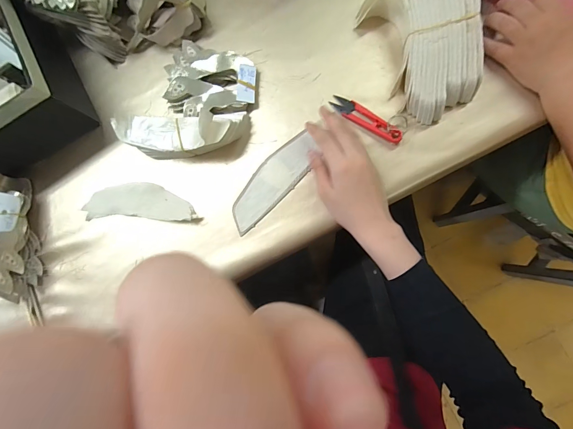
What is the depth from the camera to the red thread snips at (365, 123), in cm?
41.3
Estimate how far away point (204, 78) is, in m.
0.42
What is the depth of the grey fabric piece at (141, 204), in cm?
43.8
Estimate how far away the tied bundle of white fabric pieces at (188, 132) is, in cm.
41.6
